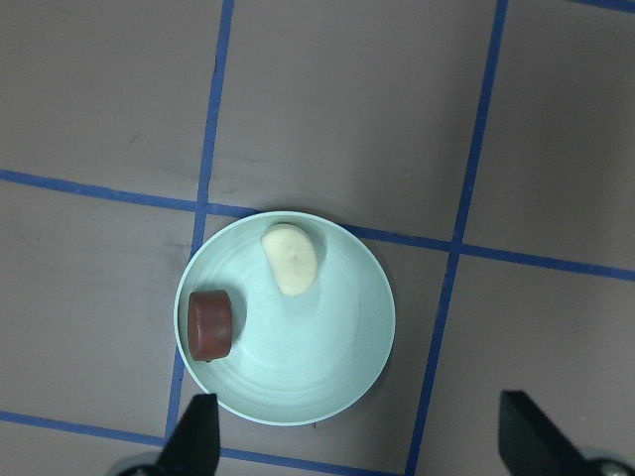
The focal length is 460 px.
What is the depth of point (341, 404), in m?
0.428
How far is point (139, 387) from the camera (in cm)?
44.9
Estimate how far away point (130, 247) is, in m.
0.433
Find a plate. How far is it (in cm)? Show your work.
Location: (310, 352)
Endpoints: (175, 318), (394, 318)
Span in the image = 394 - 175 = 219 px
Actual span ≈ 19.9 cm
Distance = focal length · actual span / span in the image = 460 · 19.9 / 219 = 41.8 cm
